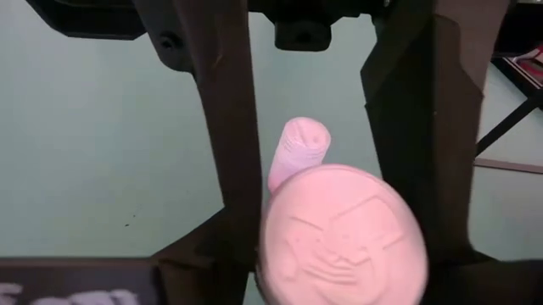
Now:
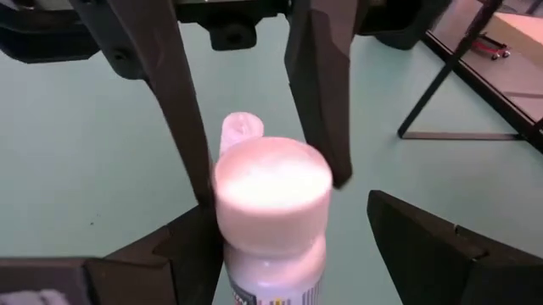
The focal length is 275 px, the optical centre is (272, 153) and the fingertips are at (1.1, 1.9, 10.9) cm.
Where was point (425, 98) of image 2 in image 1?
[506, 126]
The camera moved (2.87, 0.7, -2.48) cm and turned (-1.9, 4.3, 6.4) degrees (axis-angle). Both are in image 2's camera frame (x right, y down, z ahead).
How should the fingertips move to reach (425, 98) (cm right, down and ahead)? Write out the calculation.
Same point in image 1: (506, 126)
Lens distortion: small
With the camera's turn undone = (506, 126) rotated by (1.9, -4.3, -6.4) degrees = (469, 95)
Parallax in x = 469 − 425 = 44 px
Pixels from centre = 469 − 272 = 197 px
Depth = (focal length × move right − pixels from centre × move ahead) / parallax = (275 × 2.87 − 197 × (-2.48)) / 44 = (789.25 − (-488.56)) / 44 = 1277.81 / 44 = 29.0 cm
Right of the camera ≈ 16.3 cm
Down from the camera ≈ -5.9 cm
From the fingertips = (right, down, depth) − fingertips = (16.3, -5.9, 29.0) − (1.1, 1.9, 10.9) = (15.2, -7.8, 18.1) cm
Is that point where the fingertips would close? no
